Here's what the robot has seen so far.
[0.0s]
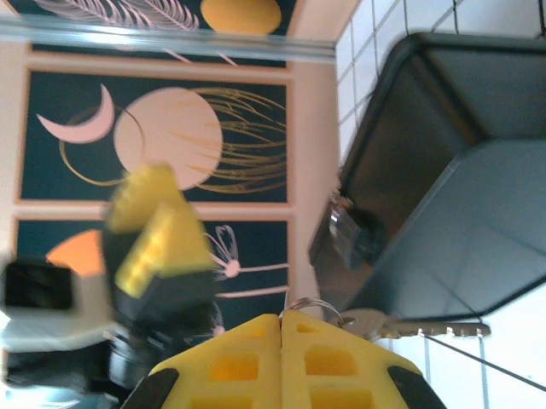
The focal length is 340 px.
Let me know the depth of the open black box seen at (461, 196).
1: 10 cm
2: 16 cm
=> 2
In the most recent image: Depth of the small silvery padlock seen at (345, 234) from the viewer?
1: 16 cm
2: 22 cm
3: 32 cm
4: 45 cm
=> 2
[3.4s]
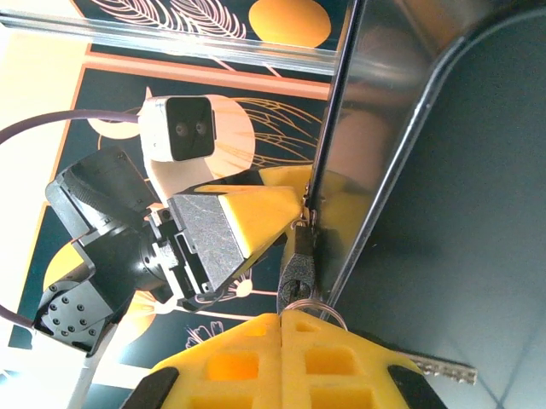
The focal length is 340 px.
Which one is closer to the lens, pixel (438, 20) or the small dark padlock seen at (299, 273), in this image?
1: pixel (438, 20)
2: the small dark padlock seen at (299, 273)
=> 1
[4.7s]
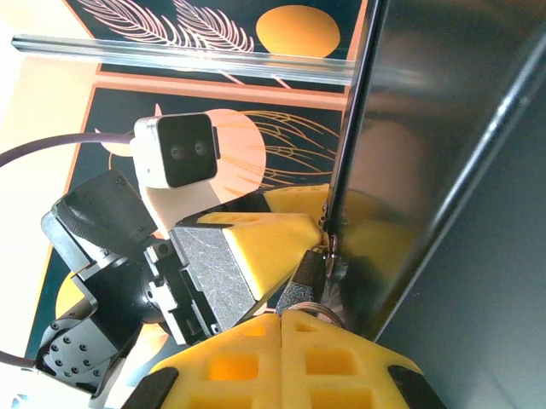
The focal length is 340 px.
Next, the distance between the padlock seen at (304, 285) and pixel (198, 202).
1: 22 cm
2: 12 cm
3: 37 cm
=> 2
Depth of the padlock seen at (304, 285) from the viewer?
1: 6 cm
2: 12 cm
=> 2
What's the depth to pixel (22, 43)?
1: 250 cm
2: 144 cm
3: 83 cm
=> 3
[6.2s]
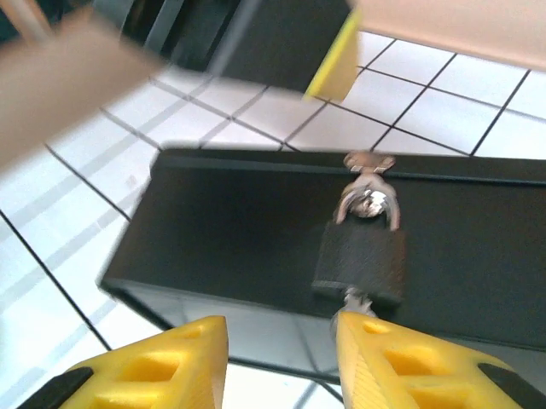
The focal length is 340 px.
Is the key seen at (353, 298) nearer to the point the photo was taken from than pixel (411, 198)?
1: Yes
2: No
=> 1
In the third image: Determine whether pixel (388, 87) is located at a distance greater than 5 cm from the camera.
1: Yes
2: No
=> 1
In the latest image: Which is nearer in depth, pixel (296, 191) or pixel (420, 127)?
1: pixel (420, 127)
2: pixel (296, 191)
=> 2
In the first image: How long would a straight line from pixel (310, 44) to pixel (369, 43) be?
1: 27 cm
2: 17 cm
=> 1
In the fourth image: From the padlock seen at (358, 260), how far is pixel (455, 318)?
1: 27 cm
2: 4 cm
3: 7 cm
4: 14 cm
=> 2
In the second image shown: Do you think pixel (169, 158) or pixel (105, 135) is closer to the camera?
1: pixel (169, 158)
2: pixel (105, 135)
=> 1
